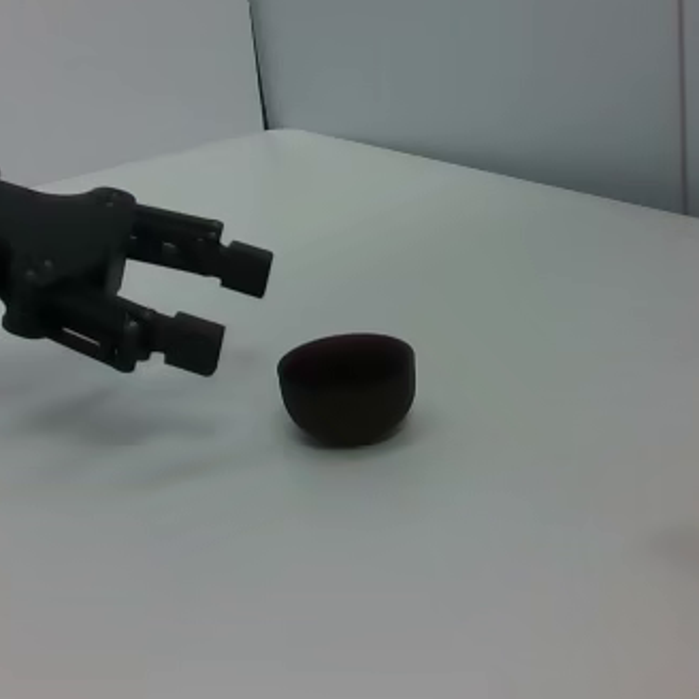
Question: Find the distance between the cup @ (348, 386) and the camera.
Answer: 18 inches.

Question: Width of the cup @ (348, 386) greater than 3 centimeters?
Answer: Yes.

